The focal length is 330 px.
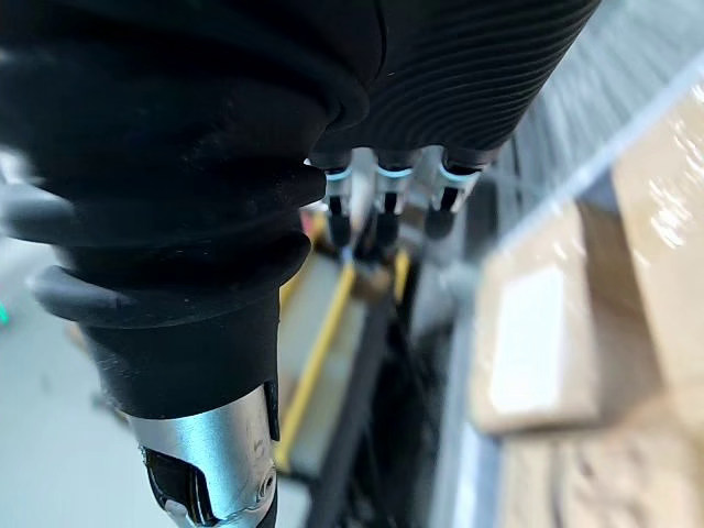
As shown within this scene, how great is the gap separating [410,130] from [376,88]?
0.019 meters

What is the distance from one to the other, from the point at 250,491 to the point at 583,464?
213mm

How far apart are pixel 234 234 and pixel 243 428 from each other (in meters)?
0.048

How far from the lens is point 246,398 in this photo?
76 mm

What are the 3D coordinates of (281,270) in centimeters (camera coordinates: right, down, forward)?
(-1.3, -0.1, 6.5)

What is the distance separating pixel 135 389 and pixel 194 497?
0.034 meters

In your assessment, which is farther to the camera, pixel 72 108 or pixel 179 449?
pixel 179 449

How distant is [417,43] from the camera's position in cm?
5.9

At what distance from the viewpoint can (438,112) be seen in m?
0.078

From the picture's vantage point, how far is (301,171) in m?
0.062

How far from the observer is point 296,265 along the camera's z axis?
7.0 cm

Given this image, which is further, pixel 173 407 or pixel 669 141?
pixel 669 141

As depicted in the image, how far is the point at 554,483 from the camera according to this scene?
0.706 ft

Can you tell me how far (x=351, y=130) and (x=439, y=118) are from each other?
0.075ft

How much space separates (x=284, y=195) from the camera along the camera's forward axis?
2.26 inches

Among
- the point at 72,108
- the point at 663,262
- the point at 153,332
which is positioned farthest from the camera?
the point at 663,262

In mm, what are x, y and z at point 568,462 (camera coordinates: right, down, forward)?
(143, 119, 212)

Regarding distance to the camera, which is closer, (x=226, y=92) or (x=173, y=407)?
(x=226, y=92)

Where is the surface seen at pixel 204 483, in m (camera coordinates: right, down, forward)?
(-0.034, 0.049, 0.079)

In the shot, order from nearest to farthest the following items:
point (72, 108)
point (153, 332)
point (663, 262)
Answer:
point (72, 108), point (153, 332), point (663, 262)

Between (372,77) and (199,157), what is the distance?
3.6 cm

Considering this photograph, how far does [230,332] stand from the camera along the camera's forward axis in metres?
0.066

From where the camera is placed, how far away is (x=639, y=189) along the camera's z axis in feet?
0.735
